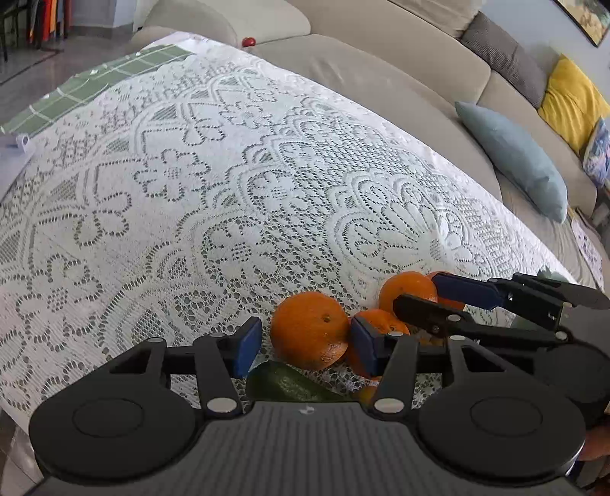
> Can you measure the beige sofa at x=380, y=76 to the spot at x=300, y=148?
51.0 cm
> Does the green fruit at x=289, y=383 appear deeper in the image than the blue cushion at x=514, y=160?
nope
> What distance is the spot at x=255, y=362 from the camera at?
15.9 cm
